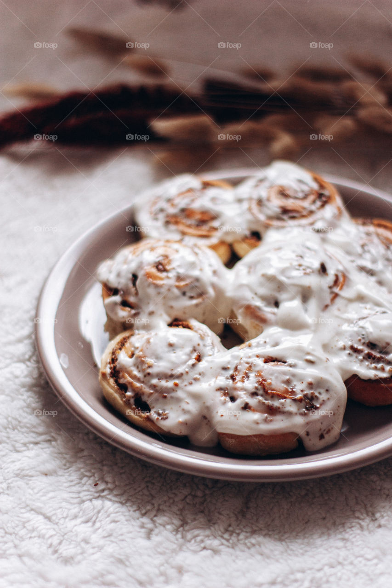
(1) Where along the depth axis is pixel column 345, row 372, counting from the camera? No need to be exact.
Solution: Its depth is about 48 cm.
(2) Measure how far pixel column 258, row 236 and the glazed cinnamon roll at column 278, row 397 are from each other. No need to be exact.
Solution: About 15 cm apart.
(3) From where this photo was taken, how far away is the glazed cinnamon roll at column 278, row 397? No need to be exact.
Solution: The camera is 46 cm from the glazed cinnamon roll at column 278, row 397.
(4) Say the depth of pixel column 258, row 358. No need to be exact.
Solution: Approximately 47 cm.
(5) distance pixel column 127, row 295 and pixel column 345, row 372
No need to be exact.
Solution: Somewhere around 15 cm.
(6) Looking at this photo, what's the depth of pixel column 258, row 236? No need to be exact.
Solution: Pixel column 258, row 236 sits about 57 cm away.
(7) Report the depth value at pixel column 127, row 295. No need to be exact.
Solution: Pixel column 127, row 295 sits about 52 cm away.
